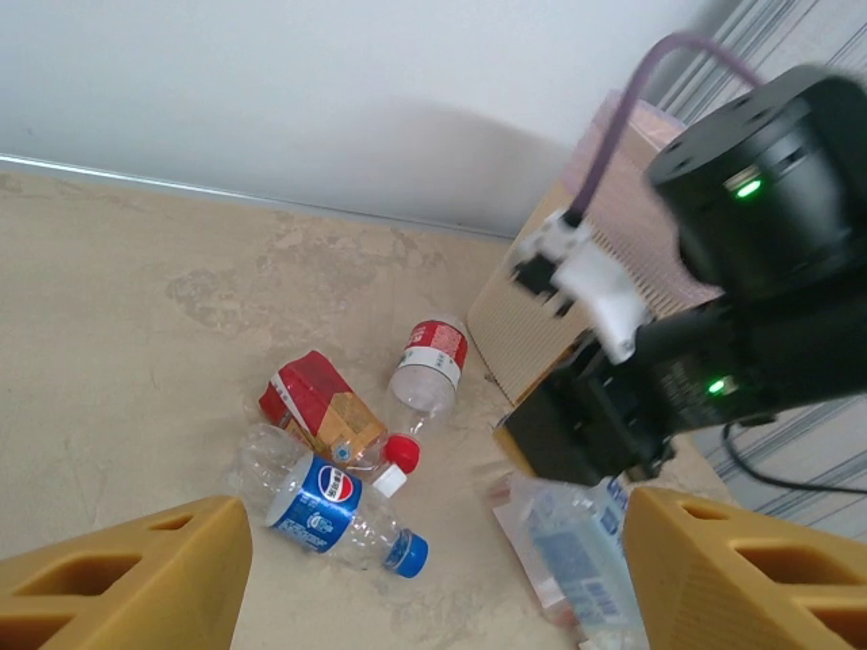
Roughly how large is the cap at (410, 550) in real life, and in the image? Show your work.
Real size ≈ 3.0 cm
Edges: (398, 574), (419, 536)
Size in pixels = √((419 − 398)² + (574 − 536)²) = 43 px
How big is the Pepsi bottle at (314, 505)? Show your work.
Real size ≈ 15.5 cm
Edges: (235, 455), (417, 572)
Size in pixels = √((417 − 235)² + (572 − 455)²) = 216 px
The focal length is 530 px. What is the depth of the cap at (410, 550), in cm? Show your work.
Distance = focal length × real size ÷ size in pixels = 530 × 3.0 ÷ 43 = 37.0 cm
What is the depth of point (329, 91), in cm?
66.4
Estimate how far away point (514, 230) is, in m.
1.040
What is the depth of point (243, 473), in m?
0.338
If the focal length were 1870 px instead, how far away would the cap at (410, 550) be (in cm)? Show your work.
Distance = focal length × real size ÷ size in pixels = 1870 × 3.0 ÷ 43 = 130.5 cm
